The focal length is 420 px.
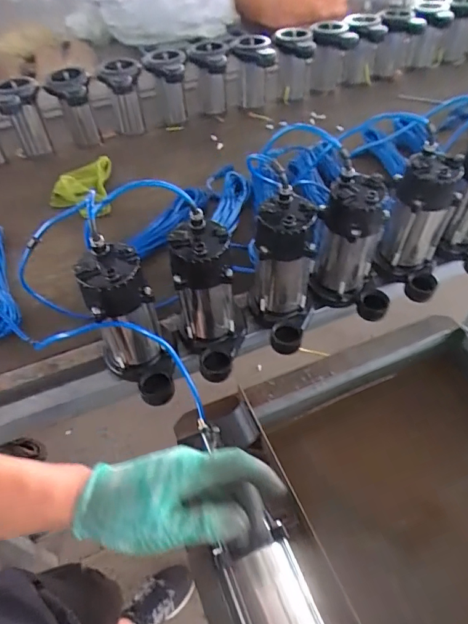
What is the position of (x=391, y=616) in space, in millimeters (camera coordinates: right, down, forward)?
(252, 487, 671)

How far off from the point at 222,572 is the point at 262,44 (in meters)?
1.400

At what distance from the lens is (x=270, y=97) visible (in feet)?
4.844

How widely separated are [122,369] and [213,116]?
37.89 inches

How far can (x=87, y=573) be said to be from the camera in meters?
0.705

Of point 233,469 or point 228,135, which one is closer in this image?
point 233,469

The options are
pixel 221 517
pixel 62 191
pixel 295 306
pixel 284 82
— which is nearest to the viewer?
pixel 221 517

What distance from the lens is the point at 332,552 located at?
0.732 meters

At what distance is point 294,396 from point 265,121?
950 millimetres

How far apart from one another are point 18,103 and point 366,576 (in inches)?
53.93

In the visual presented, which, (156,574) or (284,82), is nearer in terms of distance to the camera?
(156,574)

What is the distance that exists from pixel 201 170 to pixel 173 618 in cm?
131.5

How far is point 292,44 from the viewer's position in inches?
51.32

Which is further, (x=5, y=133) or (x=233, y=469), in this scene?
(x=5, y=133)

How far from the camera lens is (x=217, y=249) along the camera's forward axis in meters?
0.604

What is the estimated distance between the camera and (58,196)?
3.665ft

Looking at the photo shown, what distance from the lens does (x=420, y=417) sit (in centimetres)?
77.9

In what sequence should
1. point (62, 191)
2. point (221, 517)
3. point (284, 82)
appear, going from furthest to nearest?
point (284, 82) > point (62, 191) > point (221, 517)

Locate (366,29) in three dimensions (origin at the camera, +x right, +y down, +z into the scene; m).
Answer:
(0.429, -0.918, 1.363)

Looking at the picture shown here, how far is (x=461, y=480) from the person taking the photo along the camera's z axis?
740 mm

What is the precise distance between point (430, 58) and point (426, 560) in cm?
172.0

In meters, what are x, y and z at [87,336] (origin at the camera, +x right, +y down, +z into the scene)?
(-0.277, 0.046, 0.791)

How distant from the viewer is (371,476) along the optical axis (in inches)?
30.44
